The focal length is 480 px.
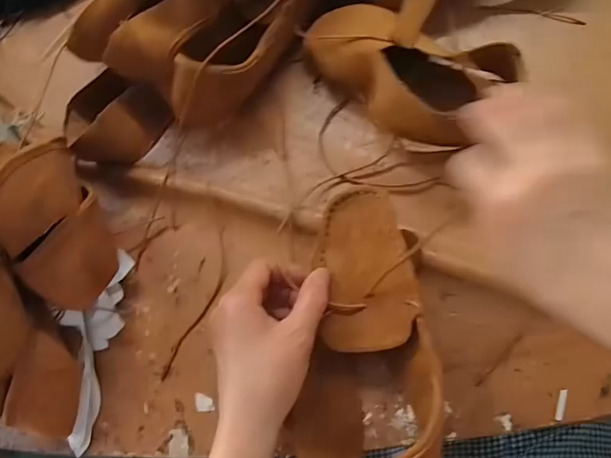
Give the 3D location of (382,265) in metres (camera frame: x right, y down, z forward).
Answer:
(0.055, 0.026, 0.339)

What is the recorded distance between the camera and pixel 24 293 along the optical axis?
37.2 cm

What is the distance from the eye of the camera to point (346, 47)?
39.6 cm

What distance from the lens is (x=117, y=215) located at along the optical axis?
462mm

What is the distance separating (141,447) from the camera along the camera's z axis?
0.387 m

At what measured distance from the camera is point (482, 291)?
0.347m

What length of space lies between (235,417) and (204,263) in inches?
6.45

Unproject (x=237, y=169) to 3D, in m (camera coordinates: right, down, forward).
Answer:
(-0.064, -0.055, 0.442)

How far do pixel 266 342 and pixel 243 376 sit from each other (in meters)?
0.028

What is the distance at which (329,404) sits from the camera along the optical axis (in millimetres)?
337

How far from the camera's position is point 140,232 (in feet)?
1.486

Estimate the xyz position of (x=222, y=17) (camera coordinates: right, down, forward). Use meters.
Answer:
(-0.088, -0.200, 0.424)

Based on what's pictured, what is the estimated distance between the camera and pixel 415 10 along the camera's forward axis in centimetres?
38.9

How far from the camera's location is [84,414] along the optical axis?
39.7cm

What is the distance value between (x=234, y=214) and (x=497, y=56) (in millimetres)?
255

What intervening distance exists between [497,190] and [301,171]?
0.215 metres
